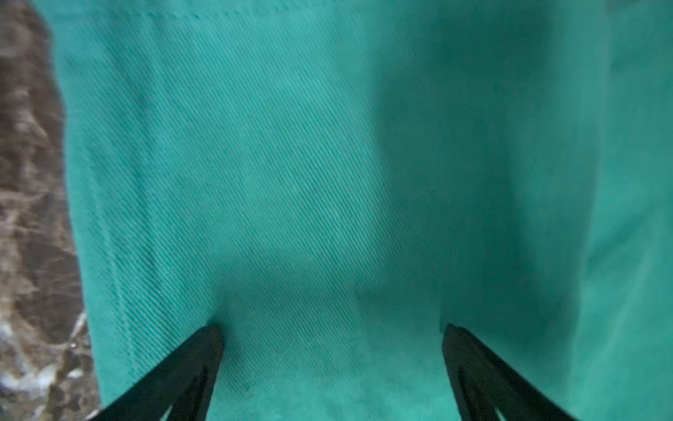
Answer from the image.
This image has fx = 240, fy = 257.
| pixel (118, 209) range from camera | 8 cm. |
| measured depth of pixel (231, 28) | 8 cm. |
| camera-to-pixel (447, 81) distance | 9 cm. |
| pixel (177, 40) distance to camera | 8 cm. |
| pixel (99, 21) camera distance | 8 cm. |
